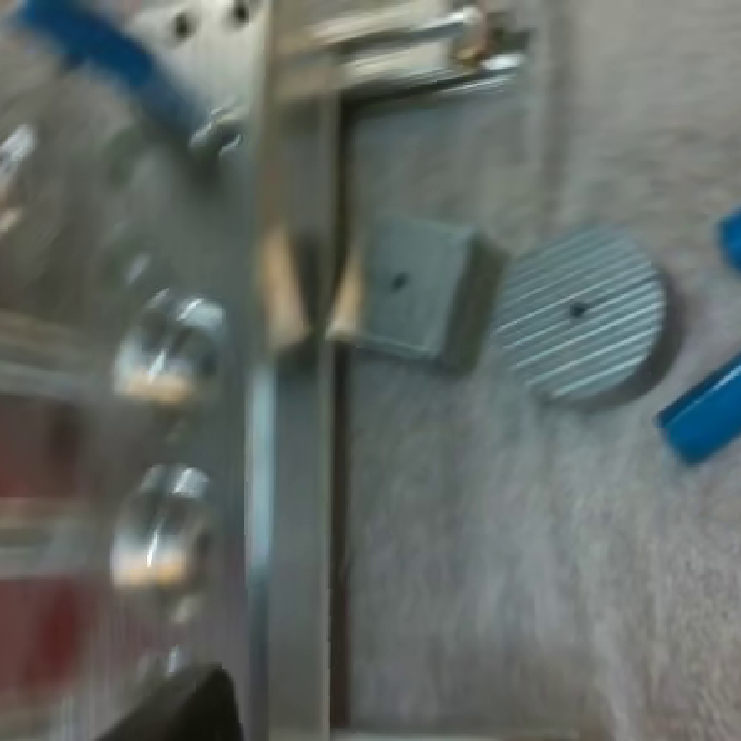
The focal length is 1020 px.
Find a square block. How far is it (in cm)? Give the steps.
Location: (415, 293)
Edge pixels: (399, 357), (439, 221)
Apparent size = sqrt((439 - 399)**2 + (357 - 221)**2) = 142 px
Actual size ~ 4.1 cm
Depth = focal length * actual size / apparent size = 1020 * 4.1 / 142 = 29.5 cm
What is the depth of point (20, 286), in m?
0.319
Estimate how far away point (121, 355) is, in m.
0.299
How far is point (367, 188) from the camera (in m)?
0.333
